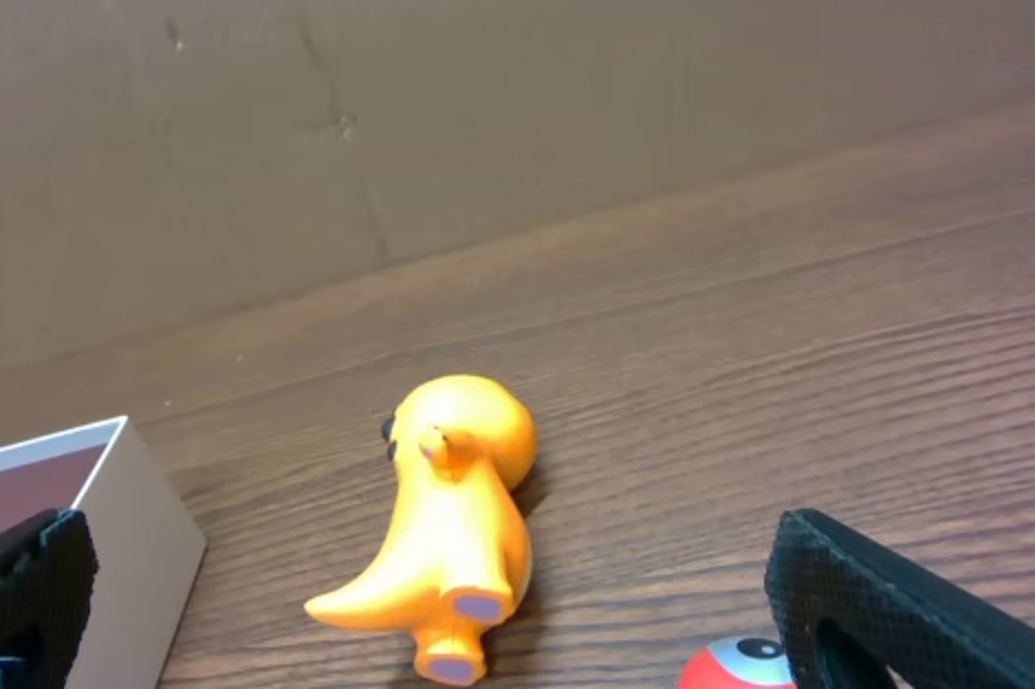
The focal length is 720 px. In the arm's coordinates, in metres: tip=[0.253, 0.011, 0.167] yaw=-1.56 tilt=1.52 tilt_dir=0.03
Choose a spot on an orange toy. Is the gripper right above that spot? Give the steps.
Orange toy: pixel (439, 588)
Going straight down, the gripper lands: below the picture
Gap right in the picture: about -0.036 m
Gap up in the picture: about 0.108 m
Picture right, in the arm's axes = (cos(yaw), sin(yaw)) = (cos(-1.56), sin(-1.56)) = (0.011, -1.000)
Picture up, in the arm's axes = (-sin(yaw), cos(yaw)) = (1.000, 0.011)
Move = gap right * picture right + gap up * picture up = -0.036 * (0.011, -1.000) + 0.108 * (1.000, 0.011) = (0.108, 0.037) m
Target = tip + move = (0.253, 0.011) + (0.108, 0.037) = (0.361, 0.048) m
Length of the move = sqrt(0.108^2 + 0.037^2) = 0.114 m
Lined up (within 0.02 m)? 0.114 >= 0.02, so no
